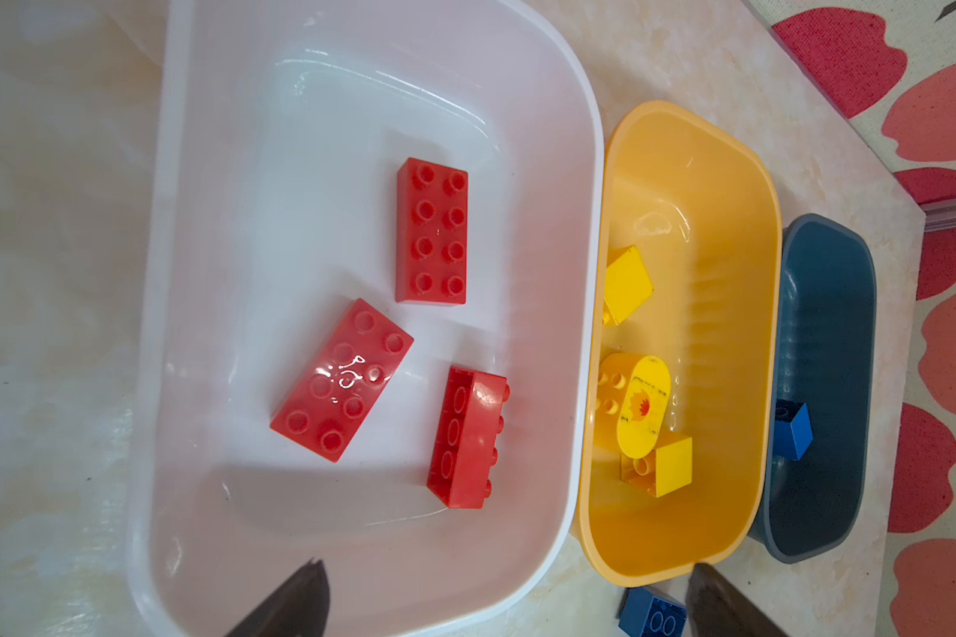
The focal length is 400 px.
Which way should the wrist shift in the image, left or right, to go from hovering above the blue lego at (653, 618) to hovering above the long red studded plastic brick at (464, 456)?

left

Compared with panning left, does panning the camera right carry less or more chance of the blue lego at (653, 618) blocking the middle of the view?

more

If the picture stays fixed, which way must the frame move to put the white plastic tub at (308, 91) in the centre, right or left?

left

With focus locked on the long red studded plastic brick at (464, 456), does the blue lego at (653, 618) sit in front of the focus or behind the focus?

behind the focus

